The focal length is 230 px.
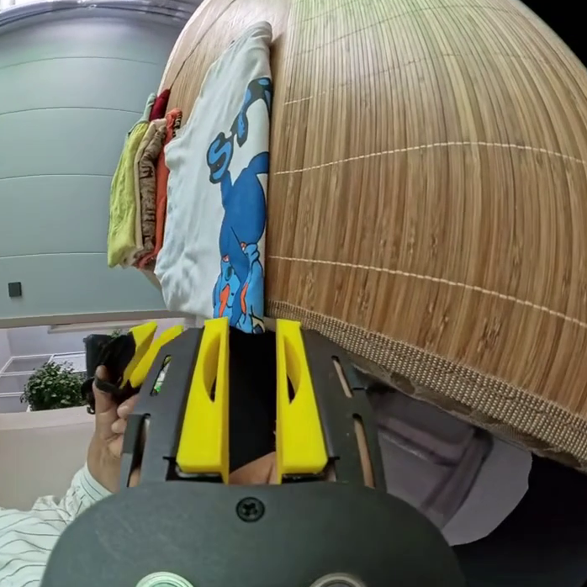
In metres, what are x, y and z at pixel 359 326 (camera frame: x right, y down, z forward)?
(0.037, 0.018, 0.129)

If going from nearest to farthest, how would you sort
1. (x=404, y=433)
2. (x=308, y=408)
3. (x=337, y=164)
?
(x=308, y=408), (x=337, y=164), (x=404, y=433)

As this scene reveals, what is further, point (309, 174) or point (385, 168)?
point (309, 174)

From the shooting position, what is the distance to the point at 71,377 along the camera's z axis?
170.7 cm

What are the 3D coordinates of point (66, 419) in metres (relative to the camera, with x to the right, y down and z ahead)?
(-1.845, 0.963, 1.127)

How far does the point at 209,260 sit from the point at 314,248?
0.466ft

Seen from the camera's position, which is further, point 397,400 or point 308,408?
point 397,400

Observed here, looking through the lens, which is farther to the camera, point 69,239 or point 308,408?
point 69,239

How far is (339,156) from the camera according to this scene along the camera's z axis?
0.143 m

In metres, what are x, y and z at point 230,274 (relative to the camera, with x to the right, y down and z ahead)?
(-0.059, -0.019, 0.215)

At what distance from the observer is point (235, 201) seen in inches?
8.10

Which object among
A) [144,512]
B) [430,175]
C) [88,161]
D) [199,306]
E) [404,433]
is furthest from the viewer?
[88,161]

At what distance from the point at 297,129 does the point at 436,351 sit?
0.180m

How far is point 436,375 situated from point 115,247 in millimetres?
652

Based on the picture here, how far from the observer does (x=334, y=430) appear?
64 mm

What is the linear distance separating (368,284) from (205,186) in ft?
0.766

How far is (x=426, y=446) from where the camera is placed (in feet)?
1.367

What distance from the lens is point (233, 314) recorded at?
0.663 feet

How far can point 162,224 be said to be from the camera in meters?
0.472

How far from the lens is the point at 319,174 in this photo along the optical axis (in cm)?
15.6

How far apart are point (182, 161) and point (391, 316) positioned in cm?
38.3

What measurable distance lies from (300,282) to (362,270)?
1.93 inches

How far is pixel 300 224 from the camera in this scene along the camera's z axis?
16.7cm
